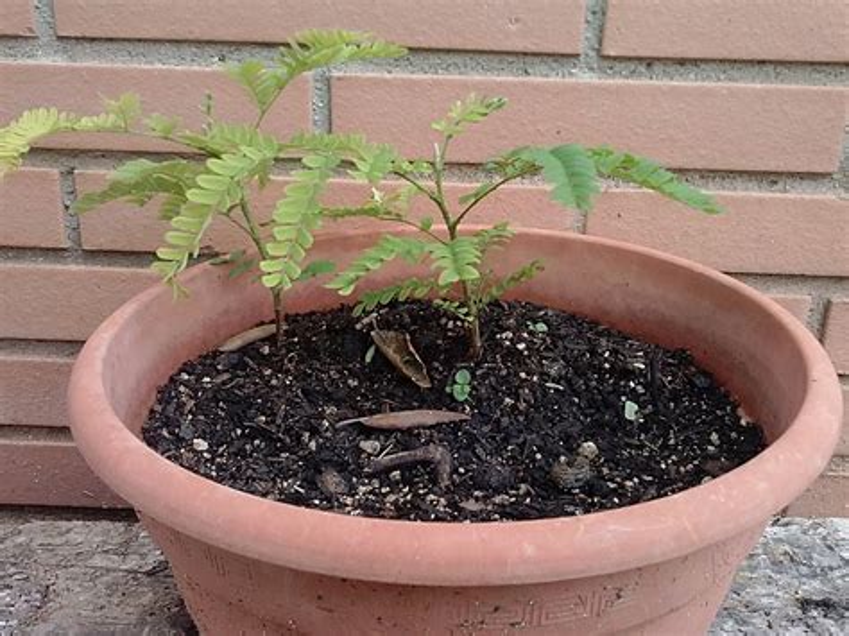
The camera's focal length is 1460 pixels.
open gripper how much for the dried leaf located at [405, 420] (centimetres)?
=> 0.8 centimetres
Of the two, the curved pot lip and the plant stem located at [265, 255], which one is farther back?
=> the plant stem
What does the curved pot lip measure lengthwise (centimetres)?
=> 25.5 centimetres
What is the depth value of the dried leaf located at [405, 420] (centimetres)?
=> 64.4 centimetres
